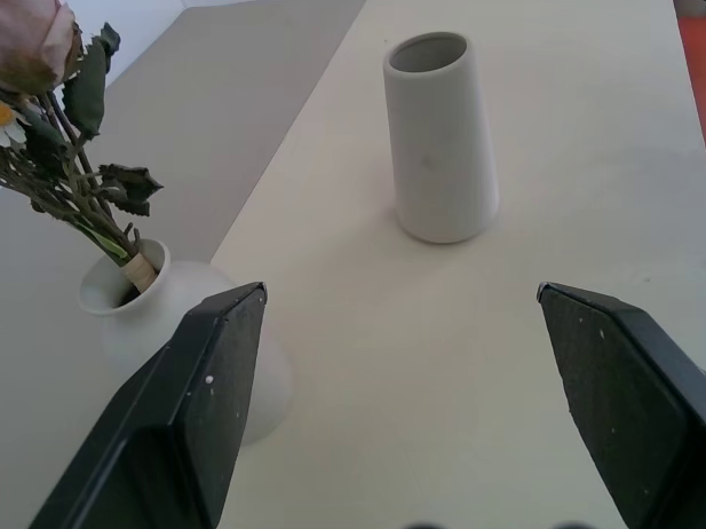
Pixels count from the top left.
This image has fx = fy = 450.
Query: Point (648, 417) is how far from the camera?
Result: 0.065 meters
Query: How far is point (629, 334) from me, looking through this camera?
Result: 0.070 meters
Query: Need the closer of point (377, 228) and point (209, 223) to the camera.
Result: point (377, 228)
Query: Find how much deeper point (674, 115) is than point (294, 431) in this image.
Result: 0.084 meters
Query: How far do you reckon point (294, 431) is from point (674, 115)?
Result: 0.398 meters
Query: How far does point (574, 237) lie from the point of view of this shot?
Result: 0.322 meters
Query: Estimate the true distance between point (209, 223) and point (648, 417).
Result: 0.429 meters
